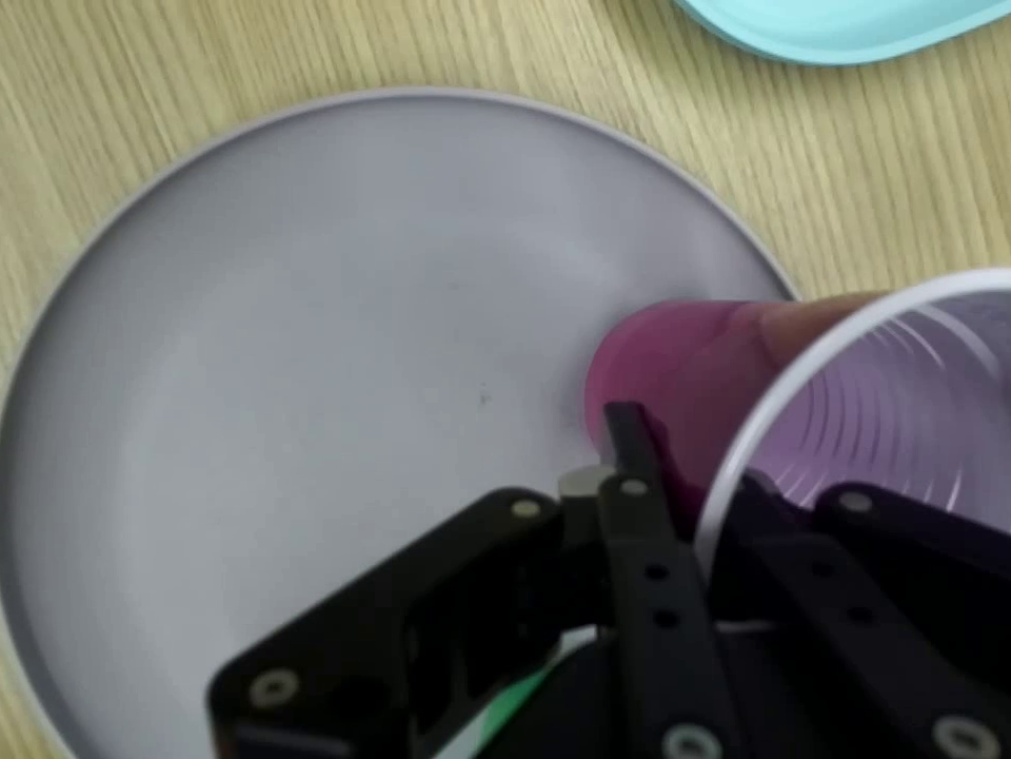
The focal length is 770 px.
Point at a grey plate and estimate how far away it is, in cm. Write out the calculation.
Pixel: (326, 319)
Edges: (2, 606), (617, 134)
Apparent size = sqrt((617 - 2)^2 + (606 - 134)^2) = 775 px
Actual size: about 24.0 cm
Depth = focal length * actual size / apparent size = 770 * 24.0 / 775 = 23.8 cm
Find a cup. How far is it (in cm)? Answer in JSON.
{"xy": [972, 399], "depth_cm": 16.5}
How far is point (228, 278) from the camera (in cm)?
23.6
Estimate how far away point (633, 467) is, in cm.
13.5
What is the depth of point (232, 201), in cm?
23.3
